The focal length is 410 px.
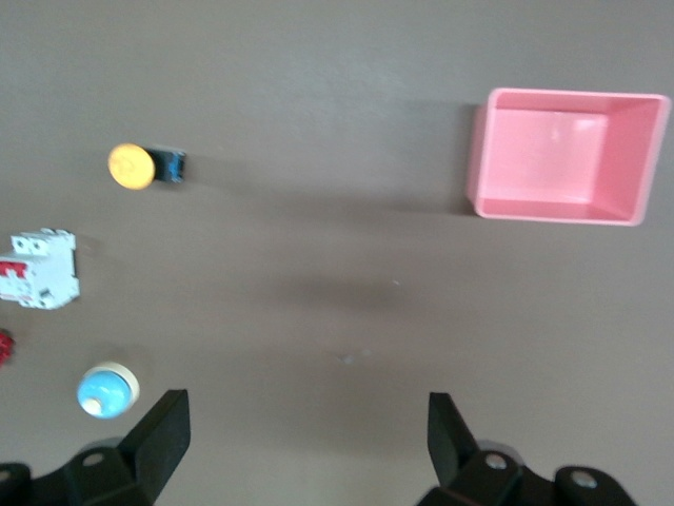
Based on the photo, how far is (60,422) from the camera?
52.2 centimetres

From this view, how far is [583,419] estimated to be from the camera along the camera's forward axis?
1.599 feet

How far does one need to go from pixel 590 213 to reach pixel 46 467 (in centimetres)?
72.9

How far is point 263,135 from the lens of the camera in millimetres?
419

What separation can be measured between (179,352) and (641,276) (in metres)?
0.533

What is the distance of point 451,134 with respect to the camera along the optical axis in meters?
0.412

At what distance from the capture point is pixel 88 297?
475 millimetres

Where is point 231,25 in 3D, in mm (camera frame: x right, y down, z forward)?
(-106, -223, 394)

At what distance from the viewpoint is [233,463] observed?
1.728 ft

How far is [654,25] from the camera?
379 millimetres

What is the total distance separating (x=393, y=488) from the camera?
0.525m

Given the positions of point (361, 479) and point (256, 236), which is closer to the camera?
point (256, 236)

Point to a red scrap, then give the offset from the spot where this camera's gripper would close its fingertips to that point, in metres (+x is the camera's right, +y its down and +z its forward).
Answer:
(5, 346), offset (-0.386, 0.049, 0.317)

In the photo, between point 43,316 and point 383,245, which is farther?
point 43,316

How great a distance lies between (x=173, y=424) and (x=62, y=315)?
444 mm

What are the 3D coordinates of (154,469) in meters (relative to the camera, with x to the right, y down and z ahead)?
(-0.055, 0.064, 0.121)

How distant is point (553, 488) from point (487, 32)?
404 millimetres
